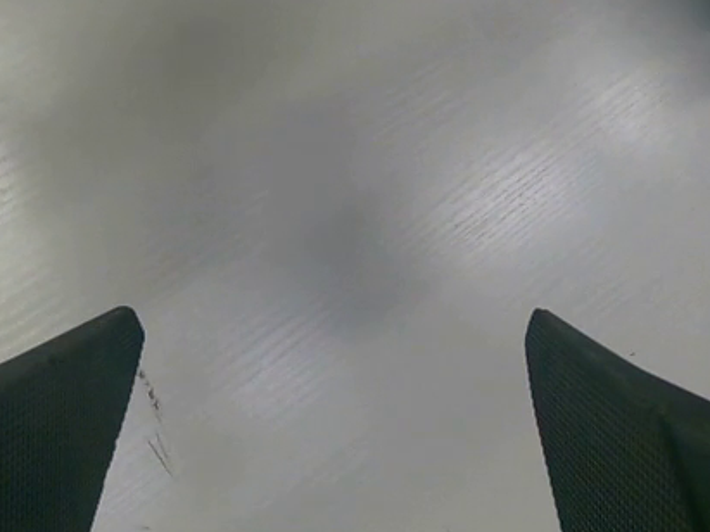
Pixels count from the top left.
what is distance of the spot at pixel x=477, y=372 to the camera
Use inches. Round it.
12
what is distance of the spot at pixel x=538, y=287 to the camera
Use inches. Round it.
12
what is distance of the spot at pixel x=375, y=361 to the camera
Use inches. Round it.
11
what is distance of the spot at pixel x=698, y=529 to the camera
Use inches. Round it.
3
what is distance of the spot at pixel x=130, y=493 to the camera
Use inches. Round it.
10
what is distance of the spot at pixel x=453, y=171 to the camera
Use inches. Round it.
11
